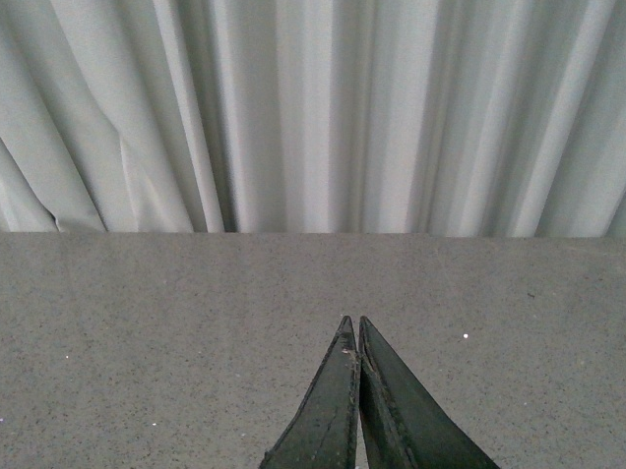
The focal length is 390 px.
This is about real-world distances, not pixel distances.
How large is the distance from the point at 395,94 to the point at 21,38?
0.525m

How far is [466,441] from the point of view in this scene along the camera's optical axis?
61mm

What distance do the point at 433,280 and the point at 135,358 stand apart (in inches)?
15.74

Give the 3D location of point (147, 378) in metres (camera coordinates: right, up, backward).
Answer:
(-0.179, -0.155, -0.418)

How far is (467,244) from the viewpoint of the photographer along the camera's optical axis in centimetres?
64.4

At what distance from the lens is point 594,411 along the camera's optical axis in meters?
0.380

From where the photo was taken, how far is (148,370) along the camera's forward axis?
0.427 m

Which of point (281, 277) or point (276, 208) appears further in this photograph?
point (276, 208)

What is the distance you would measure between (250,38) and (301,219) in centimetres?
30.5

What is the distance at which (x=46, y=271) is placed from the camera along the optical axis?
0.582 metres

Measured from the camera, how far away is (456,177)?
2.138 ft

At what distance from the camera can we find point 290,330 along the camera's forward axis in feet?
1.563

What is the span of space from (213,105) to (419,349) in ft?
1.505

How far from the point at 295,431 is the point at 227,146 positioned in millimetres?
599

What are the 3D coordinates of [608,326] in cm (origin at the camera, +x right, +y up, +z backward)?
(36.6, -11.4, -47.9)

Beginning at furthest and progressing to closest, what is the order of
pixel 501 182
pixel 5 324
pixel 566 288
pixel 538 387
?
1. pixel 501 182
2. pixel 566 288
3. pixel 5 324
4. pixel 538 387

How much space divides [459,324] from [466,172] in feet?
0.875

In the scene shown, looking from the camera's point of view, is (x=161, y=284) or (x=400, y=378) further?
(x=161, y=284)

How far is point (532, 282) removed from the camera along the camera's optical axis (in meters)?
0.554

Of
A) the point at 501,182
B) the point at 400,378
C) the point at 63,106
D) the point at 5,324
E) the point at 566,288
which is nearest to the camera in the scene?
the point at 400,378

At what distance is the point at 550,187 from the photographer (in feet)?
2.096

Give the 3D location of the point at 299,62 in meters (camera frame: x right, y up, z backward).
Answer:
(-0.019, 0.248, -0.564)

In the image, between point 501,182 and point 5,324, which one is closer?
point 5,324
